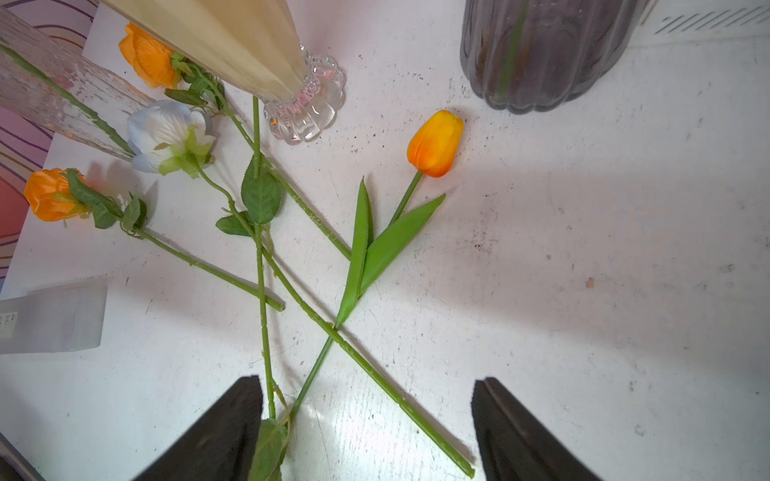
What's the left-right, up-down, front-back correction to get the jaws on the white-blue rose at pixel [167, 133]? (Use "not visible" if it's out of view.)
Left: 21.5 cm; up: 5.5 cm; forward: 23.2 cm
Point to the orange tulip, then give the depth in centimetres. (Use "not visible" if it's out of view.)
[435, 143], 19.4 cm
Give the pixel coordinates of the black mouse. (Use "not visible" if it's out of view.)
not visible
